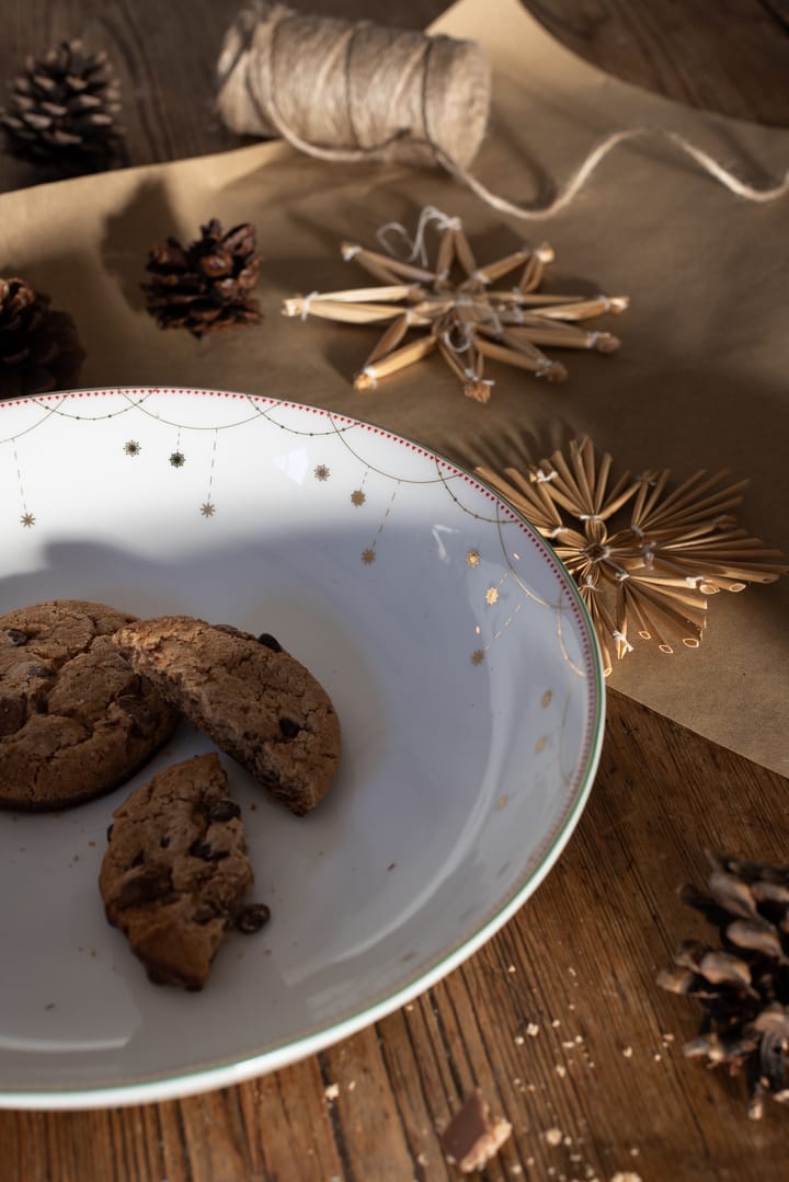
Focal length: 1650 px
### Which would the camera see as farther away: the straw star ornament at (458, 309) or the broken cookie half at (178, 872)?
The straw star ornament.

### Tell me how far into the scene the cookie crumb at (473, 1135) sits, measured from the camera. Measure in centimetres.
32.1 cm.

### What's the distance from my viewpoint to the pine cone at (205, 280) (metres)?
0.482 m.

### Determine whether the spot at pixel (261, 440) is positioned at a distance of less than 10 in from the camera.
No.

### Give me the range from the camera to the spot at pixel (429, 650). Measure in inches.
15.0 in.

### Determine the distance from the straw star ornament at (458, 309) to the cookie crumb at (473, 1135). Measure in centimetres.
25.4 cm.

